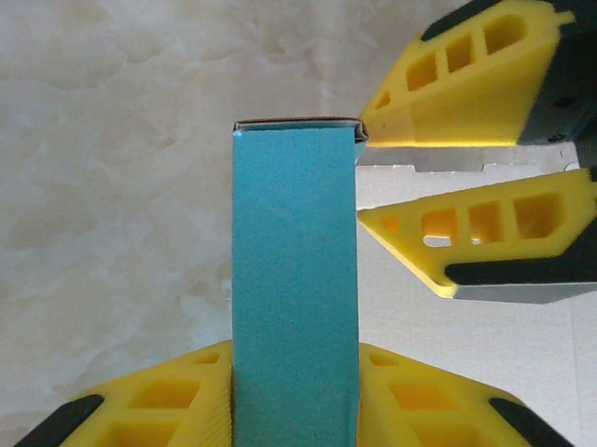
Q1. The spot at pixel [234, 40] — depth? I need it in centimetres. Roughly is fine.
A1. 20 cm

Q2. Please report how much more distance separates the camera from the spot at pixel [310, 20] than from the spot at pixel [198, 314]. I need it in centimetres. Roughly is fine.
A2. 4 cm

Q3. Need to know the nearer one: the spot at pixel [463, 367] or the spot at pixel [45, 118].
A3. the spot at pixel [45, 118]

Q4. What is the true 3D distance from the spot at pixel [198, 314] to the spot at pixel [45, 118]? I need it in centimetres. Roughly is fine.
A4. 12 cm

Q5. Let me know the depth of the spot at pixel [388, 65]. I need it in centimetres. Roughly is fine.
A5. 25 cm

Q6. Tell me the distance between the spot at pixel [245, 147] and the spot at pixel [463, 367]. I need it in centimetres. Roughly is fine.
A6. 24 cm

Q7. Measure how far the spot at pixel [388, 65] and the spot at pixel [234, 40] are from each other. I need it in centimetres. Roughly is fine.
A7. 11 cm

